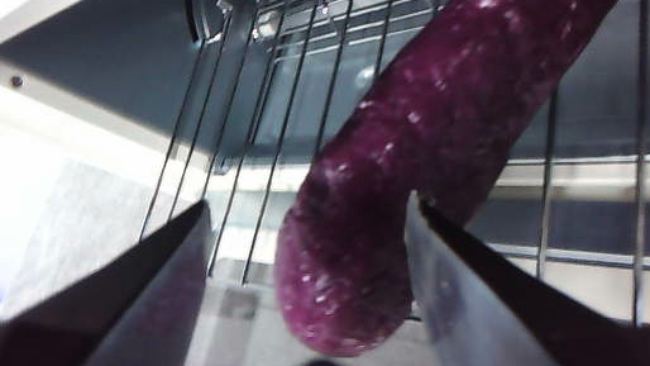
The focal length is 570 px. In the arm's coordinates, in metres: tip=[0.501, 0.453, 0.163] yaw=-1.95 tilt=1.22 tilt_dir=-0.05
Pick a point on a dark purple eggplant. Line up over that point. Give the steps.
Dark purple eggplant: pixel (443, 131)
Going straight down, the gripper lands at: (313, 213)
Gap right in the image ≈ 0.031 m
Gap up in the image ≈ 0.017 m
Image right, in the arm's axes = (cos(yaw), sin(yaw)) = (cos(-1.95), sin(-1.95)) = (-0.370, -0.929)
Image up, in the arm's axes = (-sin(yaw), cos(yaw)) = (0.929, -0.370)
Move = gap right · image right + gap up · image up = 0.031 · (-0.370, -0.929) + 0.017 · (0.929, -0.370) = (0.004, -0.035) m
New position = tip + move = (0.501, 0.453) + (0.004, -0.035) = (0.505, 0.418) m
Distance to move = √(0.004² + (-0.035)²) = 0.035 m
Lined up already (within 0.02 m)? 0.035 ≥ 0.02, so no
